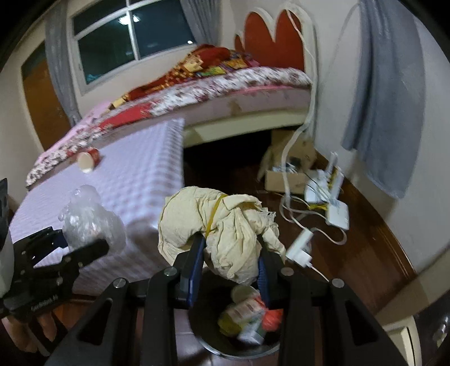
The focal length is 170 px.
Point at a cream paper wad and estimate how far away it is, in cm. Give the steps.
Location: (222, 225)
Edge pixels: (212, 271), (233, 194)
Size in pixels = √((233 - 212)² + (271 - 194)²) = 80 px
True size ≈ 5.3 cm
Depth = focal length × true size / size in pixels = 170 × 5.3 / 80 = 11.3 cm
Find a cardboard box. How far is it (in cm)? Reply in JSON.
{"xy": [274, 181], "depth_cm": 79.9}
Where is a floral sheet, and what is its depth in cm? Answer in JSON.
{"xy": [225, 82], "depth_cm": 64.3}
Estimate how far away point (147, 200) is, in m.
0.259
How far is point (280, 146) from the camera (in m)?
0.916
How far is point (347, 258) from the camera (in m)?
0.511
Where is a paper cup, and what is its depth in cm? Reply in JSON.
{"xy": [87, 160], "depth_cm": 41.7}
